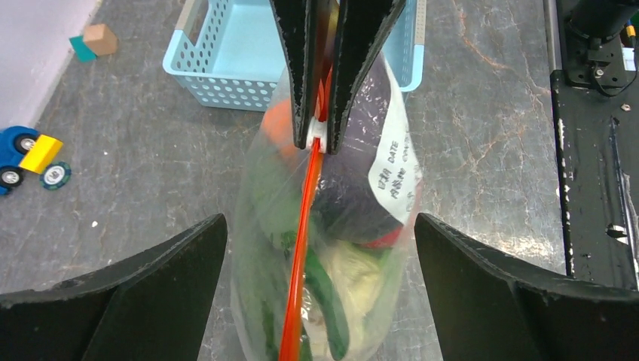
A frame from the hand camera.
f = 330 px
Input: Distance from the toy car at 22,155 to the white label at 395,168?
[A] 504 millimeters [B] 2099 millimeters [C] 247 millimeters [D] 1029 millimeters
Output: A
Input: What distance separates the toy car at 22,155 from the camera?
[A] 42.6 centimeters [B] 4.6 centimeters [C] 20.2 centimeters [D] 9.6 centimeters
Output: A
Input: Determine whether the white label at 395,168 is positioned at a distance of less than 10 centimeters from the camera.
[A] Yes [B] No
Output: B
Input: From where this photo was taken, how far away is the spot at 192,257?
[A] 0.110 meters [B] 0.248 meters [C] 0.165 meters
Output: A
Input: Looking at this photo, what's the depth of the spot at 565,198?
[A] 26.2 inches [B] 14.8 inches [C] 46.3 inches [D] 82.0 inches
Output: B
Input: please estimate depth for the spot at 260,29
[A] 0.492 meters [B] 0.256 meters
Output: A
